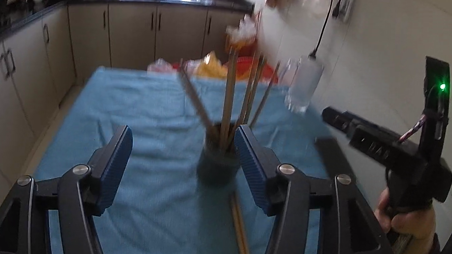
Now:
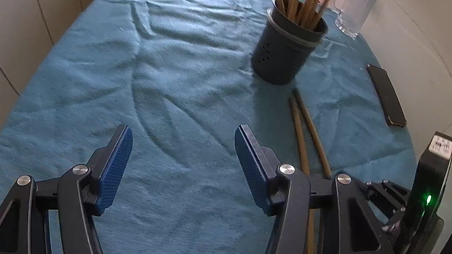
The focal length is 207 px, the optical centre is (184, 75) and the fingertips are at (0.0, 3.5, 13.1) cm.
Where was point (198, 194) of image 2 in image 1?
out of view
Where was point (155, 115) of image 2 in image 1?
[124, 221]
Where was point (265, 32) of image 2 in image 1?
[202, 154]
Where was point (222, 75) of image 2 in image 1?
[172, 187]
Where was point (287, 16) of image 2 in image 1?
[219, 140]
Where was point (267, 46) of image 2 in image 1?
[205, 164]
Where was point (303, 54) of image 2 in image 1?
[234, 168]
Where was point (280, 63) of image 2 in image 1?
[218, 173]
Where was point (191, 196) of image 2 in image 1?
out of view
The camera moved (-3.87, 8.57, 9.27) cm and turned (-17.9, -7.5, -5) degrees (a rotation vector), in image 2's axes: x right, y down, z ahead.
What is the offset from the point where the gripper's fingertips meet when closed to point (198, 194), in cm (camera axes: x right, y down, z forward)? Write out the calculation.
Same point in image 1: out of view, so can't triangulate
Depth by eye ≈ 17.2 cm
Right of the camera ≈ 1.4 cm
Down from the camera ≈ 11.4 cm
Offset = (right, down, depth) - fingertips = (1.4, 11.4, 17.2) - (0.0, 3.5, 13.1) = (1.4, 7.9, 4.1) cm
Between the fingers? no
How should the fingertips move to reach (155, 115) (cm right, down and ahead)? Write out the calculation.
Same point in image 1: (124, 221)
Lens distortion: too large to triangulate
Depth by eye ≈ 22.6 cm
Right of the camera = (x - centre x) · depth / focal length = (155 - 184) · 22.6 / 207 = -3.2 cm
Down from the camera = (y - centre y) · depth / focal length = (115 - 75) · 22.6 / 207 = 4.4 cm
Offset = (right, down, depth) - fingertips = (-3.2, 4.4, 22.6) - (0.0, 3.5, 13.1) = (-3.2, 0.9, 9.5) cm
Between the fingers? no
